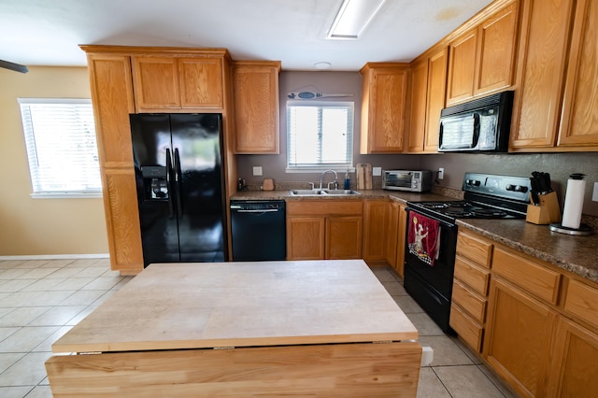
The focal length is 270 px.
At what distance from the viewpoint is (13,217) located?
3.57 m

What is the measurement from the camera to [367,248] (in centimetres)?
327

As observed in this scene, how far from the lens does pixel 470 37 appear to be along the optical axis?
2246 mm

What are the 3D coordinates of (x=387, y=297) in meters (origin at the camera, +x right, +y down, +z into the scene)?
(0.35, 0.39, 1.06)

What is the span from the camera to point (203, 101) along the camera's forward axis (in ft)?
9.57

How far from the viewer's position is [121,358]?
2.68ft

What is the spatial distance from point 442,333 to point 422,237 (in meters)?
0.76

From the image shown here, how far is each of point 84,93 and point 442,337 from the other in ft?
15.5

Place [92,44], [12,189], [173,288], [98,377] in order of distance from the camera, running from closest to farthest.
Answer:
1. [98,377]
2. [173,288]
3. [92,44]
4. [12,189]

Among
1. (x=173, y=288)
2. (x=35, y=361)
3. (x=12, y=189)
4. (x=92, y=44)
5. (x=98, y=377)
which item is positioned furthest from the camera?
(x=12, y=189)

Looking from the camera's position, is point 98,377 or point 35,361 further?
point 35,361

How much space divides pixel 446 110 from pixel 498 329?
6.05 ft

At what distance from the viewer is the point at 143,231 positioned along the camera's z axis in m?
2.94

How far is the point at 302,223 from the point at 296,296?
210cm

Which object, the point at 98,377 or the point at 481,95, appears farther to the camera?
the point at 481,95

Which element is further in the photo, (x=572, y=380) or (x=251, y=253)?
(x=251, y=253)

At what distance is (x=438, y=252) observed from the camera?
212 centimetres

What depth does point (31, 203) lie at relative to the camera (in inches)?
140

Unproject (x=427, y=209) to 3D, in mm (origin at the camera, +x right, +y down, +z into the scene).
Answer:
(1102, 92, 2303)

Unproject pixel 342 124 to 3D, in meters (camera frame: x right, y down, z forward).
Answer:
(0.61, -1.04, 3.75)

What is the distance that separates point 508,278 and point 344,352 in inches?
48.3

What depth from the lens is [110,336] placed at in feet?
2.72

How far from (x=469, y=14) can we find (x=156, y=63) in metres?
2.94
